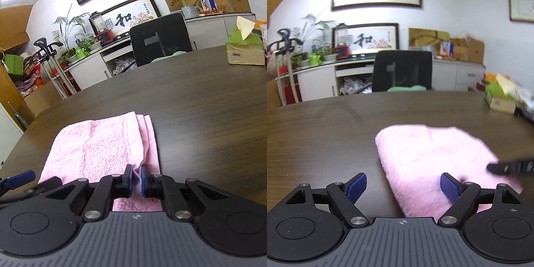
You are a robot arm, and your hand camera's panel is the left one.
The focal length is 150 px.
Guess how far the table located at (x=215, y=122) is from the lens.
Around 17.9 centimeters.

Camera-wise, the point at (x=82, y=92) or the green tissue box located at (x=245, y=49), which is closer?
That would be the green tissue box located at (x=245, y=49).

From the camera's viewpoint, is the point at (x=44, y=156) closer in than the point at (x=159, y=152)? Answer yes or no.
no

